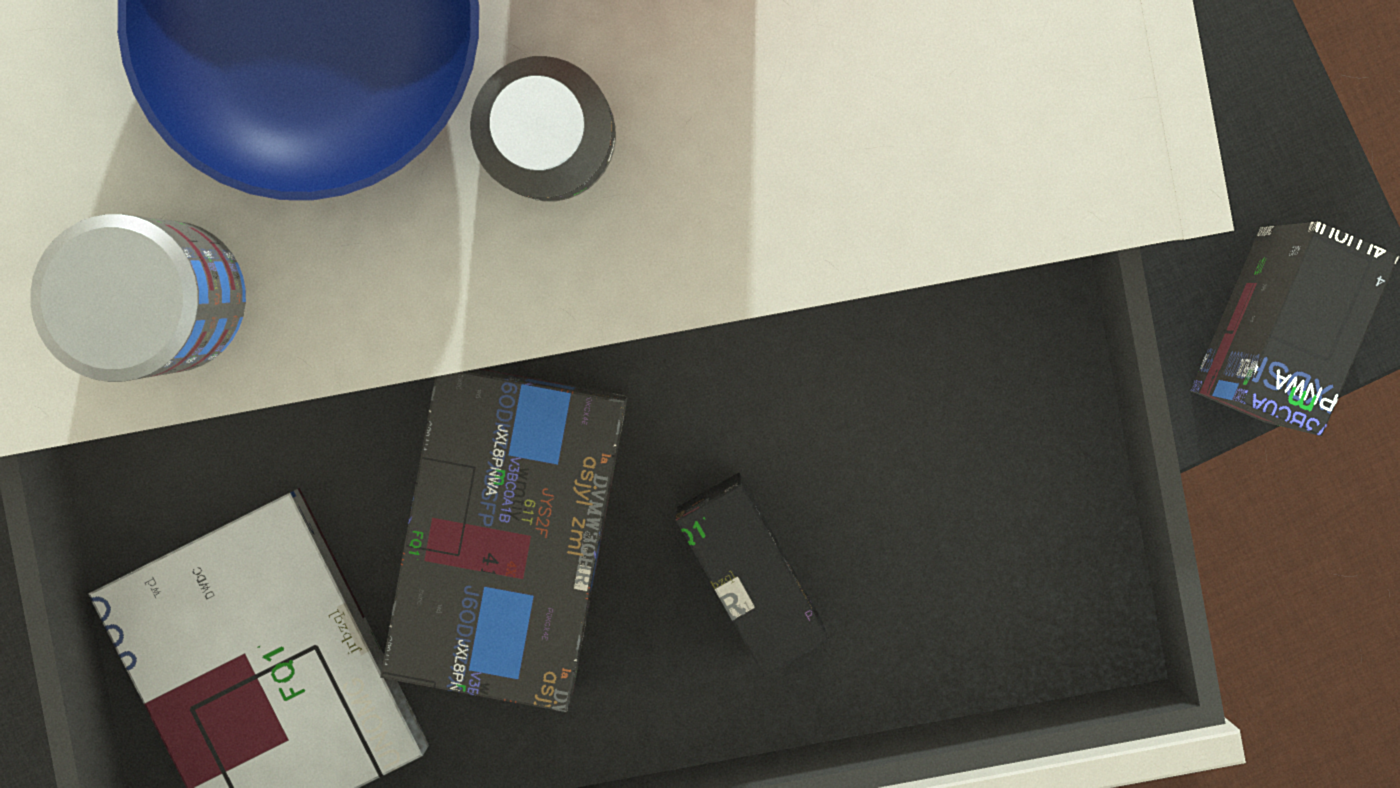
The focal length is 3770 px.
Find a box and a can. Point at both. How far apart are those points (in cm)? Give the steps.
Box: at (260, 659), depth ≈ 142.7 cm
Can: at (136, 297), depth ≈ 118.8 cm
Offset in the image plane ≈ 13.1 cm
Depth offset = 142.7 − 118.8 = 23.9 cm
Straight-line distance = √(offset in the image plane² + depth offset²) = √(13.1² + 23.9²) = 27.3 cm
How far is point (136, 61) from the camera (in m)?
1.293
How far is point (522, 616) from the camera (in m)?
1.395
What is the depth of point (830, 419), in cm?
146.0
